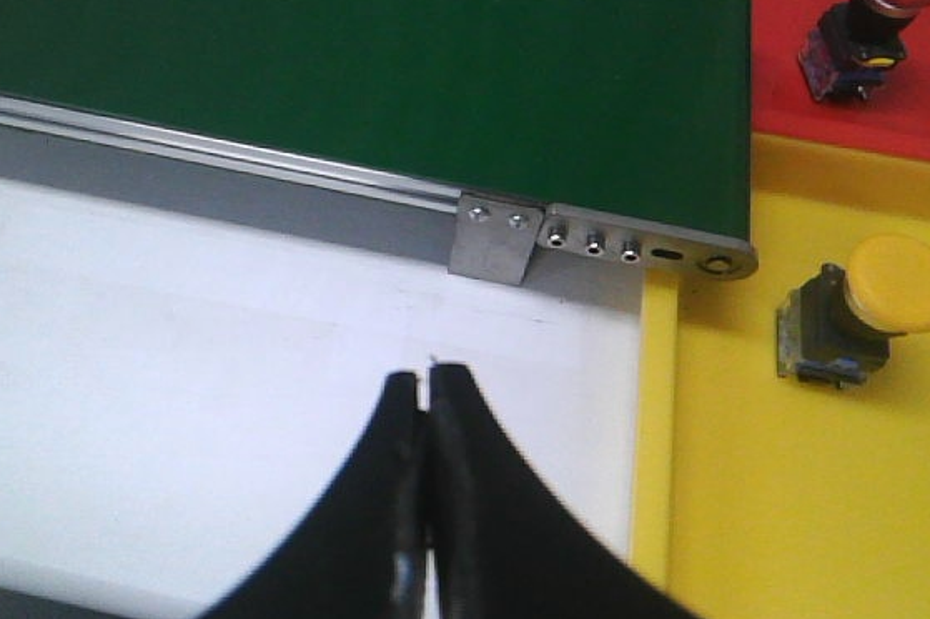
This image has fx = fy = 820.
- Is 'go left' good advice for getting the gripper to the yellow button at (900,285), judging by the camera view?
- No
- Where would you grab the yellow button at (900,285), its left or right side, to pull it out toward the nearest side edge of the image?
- Right
